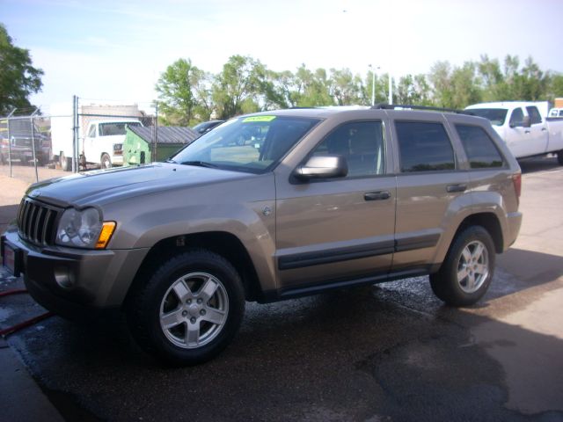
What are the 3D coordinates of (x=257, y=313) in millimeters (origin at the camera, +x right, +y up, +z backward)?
(-219, -929, -5117)

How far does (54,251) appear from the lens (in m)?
3.57

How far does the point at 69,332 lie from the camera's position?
14.6 ft

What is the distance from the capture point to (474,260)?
548cm

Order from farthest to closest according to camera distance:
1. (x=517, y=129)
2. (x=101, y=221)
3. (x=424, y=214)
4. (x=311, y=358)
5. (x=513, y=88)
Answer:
1. (x=513, y=88)
2. (x=517, y=129)
3. (x=424, y=214)
4. (x=311, y=358)
5. (x=101, y=221)

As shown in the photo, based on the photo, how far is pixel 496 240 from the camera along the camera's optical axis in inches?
226

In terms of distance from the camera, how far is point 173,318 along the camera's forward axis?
3775 millimetres

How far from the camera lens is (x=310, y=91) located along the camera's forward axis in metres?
54.2

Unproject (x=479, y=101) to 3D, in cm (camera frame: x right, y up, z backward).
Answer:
(1846, 1019, -5253)

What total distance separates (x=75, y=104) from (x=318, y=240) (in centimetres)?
793

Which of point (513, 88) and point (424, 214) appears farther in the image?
point (513, 88)

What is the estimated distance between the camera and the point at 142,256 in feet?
11.7

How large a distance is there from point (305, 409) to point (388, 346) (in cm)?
122

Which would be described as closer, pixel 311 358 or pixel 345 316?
pixel 311 358

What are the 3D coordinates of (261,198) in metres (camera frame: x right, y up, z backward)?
(-0.14, 0.09, -4.03)

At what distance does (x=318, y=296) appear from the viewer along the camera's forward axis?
569 centimetres

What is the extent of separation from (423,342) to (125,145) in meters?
11.6

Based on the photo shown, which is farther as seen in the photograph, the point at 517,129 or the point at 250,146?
the point at 517,129

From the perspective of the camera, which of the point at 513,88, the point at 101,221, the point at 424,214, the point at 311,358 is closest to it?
the point at 101,221

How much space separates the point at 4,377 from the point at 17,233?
111 cm

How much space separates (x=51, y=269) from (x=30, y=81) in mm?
51275

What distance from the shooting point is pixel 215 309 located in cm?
397

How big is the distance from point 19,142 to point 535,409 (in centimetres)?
1871
